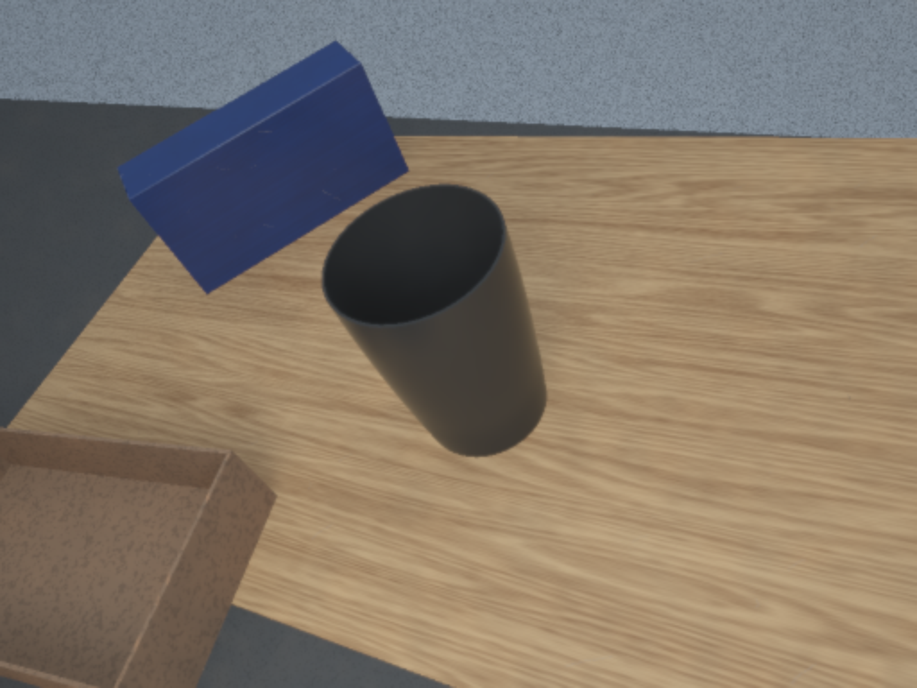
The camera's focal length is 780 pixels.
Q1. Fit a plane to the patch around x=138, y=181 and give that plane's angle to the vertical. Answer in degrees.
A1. 89

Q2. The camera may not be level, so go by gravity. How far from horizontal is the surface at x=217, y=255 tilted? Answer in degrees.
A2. 90

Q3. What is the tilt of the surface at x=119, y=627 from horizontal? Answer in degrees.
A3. 0

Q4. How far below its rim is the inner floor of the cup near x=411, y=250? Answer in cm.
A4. 11

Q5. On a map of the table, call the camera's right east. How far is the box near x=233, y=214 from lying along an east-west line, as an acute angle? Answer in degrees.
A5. 29

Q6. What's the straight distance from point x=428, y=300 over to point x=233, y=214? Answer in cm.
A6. 19

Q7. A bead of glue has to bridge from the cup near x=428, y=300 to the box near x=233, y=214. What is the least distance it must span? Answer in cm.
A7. 17

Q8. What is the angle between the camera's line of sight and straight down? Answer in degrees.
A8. 43

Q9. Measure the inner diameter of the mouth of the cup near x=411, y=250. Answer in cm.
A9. 8

